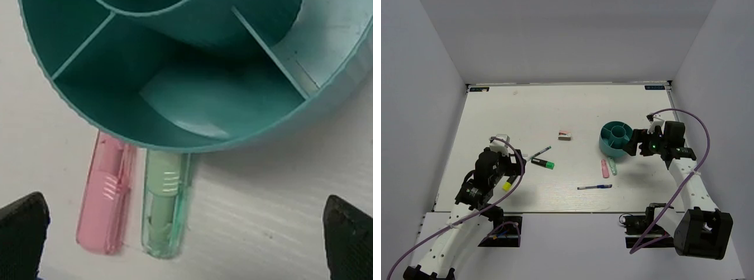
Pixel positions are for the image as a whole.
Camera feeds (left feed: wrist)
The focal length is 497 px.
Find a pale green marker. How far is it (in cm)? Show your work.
Pixel: (164, 209)
Edges: (143, 203), (187, 207)
Size in pixels = sqrt((187 - 143)**2 + (207 - 203)**2) = 44 px
Physical size ~ 2.5 cm
Distance from the camera = focal length * physical size / size in pixels = 497 * 2.5 / 44 = 28.2 cm
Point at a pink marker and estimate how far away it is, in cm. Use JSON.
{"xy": [106, 207], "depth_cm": 29.1}
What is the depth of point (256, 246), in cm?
26.7
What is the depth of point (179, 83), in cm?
25.2
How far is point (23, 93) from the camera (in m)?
0.322
